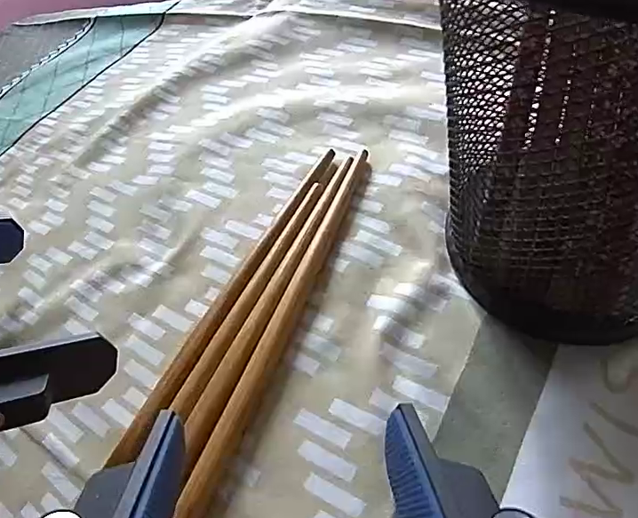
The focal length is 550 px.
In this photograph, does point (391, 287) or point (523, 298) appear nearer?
point (523, 298)

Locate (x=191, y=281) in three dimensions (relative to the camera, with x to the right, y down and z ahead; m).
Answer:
(-0.042, 0.007, 0.178)

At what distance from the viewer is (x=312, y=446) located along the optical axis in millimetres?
132

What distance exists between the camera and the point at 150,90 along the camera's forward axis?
271 mm

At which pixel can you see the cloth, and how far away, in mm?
[117,120], 259 mm

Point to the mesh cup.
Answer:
(597, 138)

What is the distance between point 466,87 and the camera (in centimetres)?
11.6

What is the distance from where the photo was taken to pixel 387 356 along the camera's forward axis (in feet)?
0.478

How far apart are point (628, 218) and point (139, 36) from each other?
0.335 m

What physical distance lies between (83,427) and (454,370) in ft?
0.353

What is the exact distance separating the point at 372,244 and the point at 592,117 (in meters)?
0.092

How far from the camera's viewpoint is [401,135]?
0.211 metres

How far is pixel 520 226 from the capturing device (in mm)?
125

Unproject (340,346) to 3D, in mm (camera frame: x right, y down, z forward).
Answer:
(6, 24, 151)

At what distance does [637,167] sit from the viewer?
95 millimetres

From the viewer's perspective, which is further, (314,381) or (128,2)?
(128,2)

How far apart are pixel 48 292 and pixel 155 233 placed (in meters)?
0.047

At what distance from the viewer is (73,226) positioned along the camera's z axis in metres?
0.212
